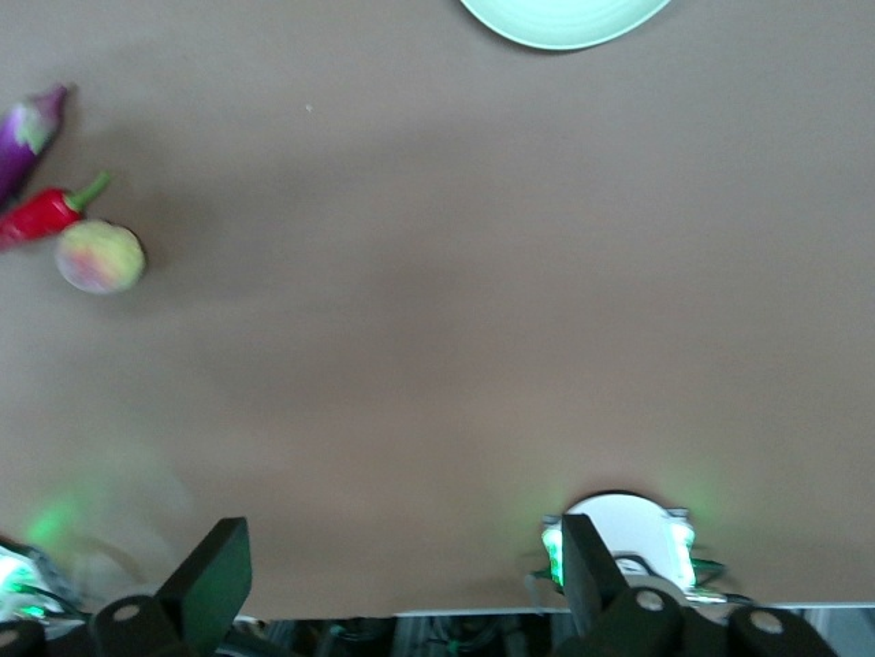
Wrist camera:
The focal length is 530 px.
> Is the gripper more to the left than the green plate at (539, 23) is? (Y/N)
Y
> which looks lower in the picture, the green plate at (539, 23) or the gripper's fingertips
the gripper's fingertips
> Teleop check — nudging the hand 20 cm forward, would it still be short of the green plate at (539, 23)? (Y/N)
Y
